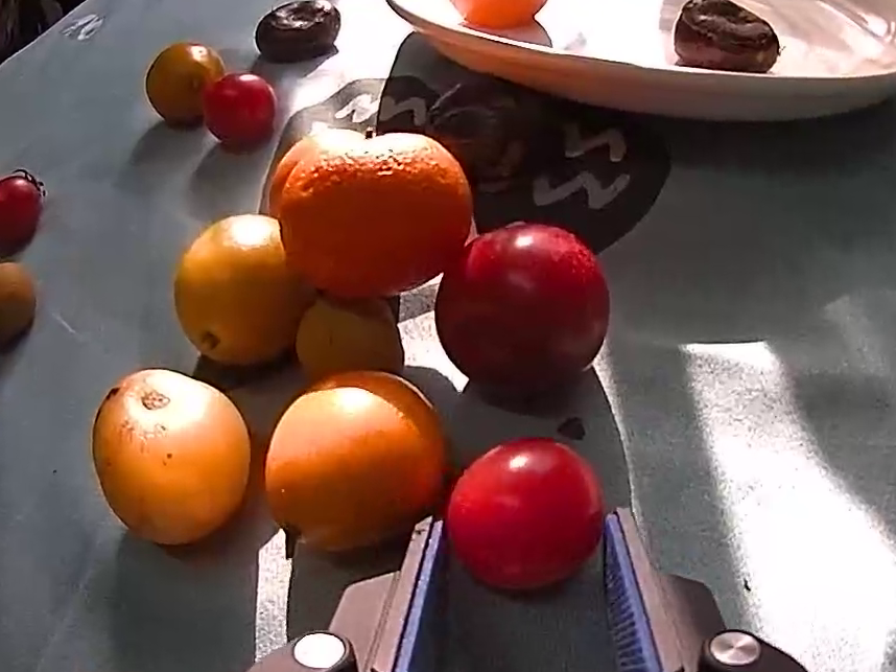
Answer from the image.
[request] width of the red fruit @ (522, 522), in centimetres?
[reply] ~2.9 cm.
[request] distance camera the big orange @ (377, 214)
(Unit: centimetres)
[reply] ~12.9 cm.
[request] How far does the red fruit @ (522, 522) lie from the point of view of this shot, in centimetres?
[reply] ~11.0 cm.
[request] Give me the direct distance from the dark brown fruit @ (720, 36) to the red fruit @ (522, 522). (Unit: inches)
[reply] ~7.6 in.
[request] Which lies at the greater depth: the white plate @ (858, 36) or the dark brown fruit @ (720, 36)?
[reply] The white plate.
